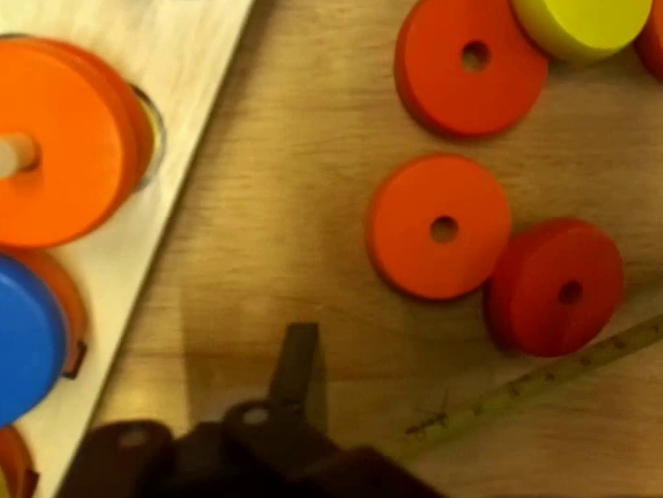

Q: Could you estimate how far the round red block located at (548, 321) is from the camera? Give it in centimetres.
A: 17.1
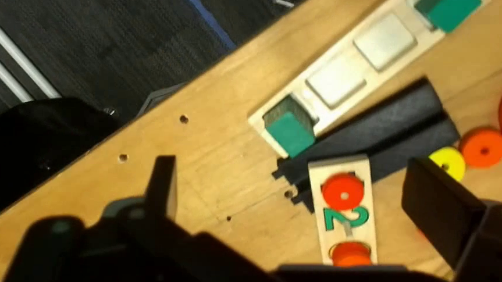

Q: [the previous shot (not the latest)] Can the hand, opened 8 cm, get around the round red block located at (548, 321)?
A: Yep.
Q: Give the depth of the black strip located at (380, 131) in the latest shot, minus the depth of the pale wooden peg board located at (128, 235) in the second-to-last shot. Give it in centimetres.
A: 23.6
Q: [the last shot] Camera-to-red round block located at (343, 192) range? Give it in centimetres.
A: 38.4
